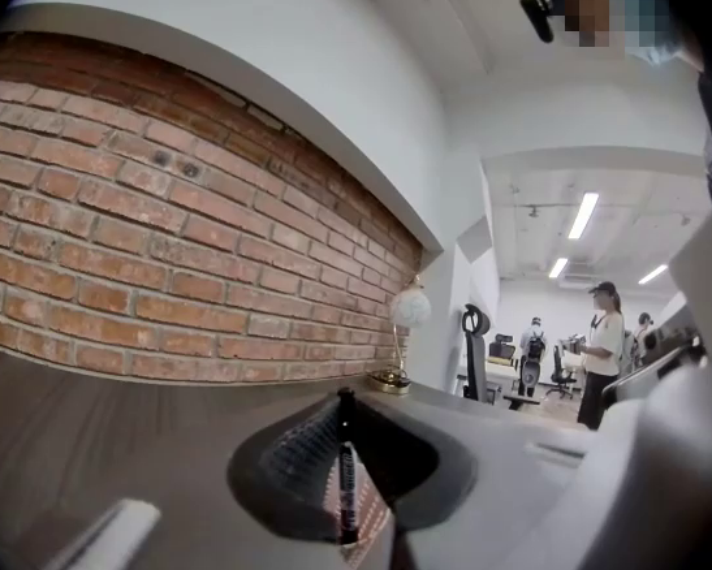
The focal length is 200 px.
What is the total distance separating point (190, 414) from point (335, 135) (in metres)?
0.691

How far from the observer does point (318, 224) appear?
1.849 feet

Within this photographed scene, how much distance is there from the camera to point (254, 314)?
42.0cm

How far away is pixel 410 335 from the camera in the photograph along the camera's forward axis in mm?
1007

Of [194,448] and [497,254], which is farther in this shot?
[497,254]

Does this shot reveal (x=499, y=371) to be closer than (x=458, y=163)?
No

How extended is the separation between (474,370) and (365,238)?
2.465ft

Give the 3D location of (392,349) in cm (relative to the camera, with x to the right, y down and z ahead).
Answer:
(17.6, 30.3, 89.3)

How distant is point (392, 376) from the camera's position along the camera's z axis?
63.0cm

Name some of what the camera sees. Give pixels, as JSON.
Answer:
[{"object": "pale patterned pen holder", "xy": [369, 514]}, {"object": "black marker", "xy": [345, 479]}]

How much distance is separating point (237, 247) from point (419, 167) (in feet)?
2.697

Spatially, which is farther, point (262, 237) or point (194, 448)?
point (262, 237)

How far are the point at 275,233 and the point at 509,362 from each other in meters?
3.924

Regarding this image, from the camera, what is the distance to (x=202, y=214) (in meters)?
0.329

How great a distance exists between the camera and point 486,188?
1.106 meters

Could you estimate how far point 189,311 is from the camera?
312mm

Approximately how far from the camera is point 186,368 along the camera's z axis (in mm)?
298

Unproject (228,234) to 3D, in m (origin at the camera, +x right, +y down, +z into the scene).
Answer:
(-0.276, -0.115, 0.374)
